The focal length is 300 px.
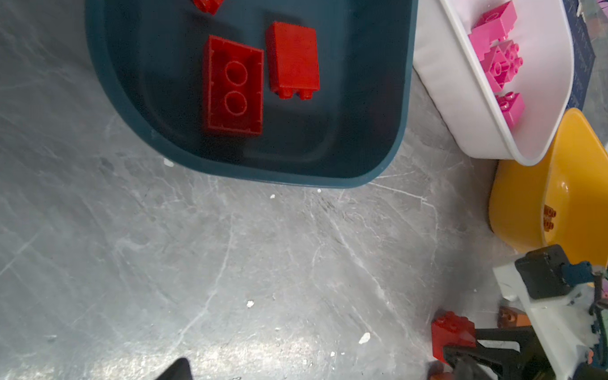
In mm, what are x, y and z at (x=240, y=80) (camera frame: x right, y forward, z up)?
(-37, 185, 60)

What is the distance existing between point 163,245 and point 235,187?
0.054 meters

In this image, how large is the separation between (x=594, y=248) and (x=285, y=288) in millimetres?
473

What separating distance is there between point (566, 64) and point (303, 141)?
0.317 metres

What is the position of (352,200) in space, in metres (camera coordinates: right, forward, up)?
(0.042, 0.253, -0.009)

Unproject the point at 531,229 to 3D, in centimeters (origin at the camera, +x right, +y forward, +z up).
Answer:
(24.7, 30.1, -4.0)

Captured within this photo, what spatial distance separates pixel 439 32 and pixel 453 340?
26.9cm

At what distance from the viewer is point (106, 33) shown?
0.385ft

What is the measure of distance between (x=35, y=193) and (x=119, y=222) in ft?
0.122

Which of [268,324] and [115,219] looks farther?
[268,324]

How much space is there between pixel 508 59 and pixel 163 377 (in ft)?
1.297

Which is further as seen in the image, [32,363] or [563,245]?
[563,245]

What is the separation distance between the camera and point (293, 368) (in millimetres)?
231

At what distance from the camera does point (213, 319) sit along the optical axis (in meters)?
0.203

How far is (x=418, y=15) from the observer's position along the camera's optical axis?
230mm

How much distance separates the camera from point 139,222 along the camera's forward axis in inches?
7.21

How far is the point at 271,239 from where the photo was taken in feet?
0.723

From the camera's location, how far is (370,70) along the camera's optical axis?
21.4cm

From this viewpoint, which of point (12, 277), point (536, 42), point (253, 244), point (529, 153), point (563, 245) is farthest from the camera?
point (563, 245)

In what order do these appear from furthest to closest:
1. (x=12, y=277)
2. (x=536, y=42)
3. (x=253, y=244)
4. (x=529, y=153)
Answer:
(x=536, y=42) → (x=529, y=153) → (x=253, y=244) → (x=12, y=277)

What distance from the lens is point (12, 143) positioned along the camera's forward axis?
159 millimetres

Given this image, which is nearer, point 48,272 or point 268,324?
point 48,272

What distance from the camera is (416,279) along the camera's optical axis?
29.3 cm
